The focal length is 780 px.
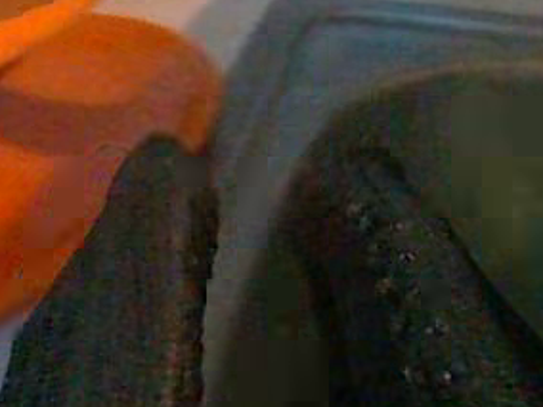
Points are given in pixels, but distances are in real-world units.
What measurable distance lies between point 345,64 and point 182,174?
22.0 centimetres

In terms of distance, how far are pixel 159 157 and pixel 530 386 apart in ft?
0.154

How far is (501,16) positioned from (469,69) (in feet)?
0.154

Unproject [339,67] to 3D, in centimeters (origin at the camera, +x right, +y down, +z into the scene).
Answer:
(2.6, -5.3, 29.5)

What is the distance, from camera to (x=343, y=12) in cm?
33.2

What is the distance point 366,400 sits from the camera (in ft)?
0.237

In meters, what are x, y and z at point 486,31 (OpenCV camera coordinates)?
(0.091, -0.074, 0.325)

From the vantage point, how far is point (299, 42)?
0.308 meters

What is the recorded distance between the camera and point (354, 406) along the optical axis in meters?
0.074

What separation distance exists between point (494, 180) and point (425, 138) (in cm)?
4.0

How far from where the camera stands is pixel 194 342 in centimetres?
6.9

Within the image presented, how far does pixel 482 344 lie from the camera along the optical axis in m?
0.067

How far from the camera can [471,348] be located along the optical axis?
67 mm

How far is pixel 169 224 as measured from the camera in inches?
3.10

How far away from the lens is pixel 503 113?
0.312 m

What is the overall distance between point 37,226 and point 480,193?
198 mm

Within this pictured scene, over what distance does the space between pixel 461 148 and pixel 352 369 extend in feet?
0.814

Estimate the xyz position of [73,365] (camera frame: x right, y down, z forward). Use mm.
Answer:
(-16, 13, 64)
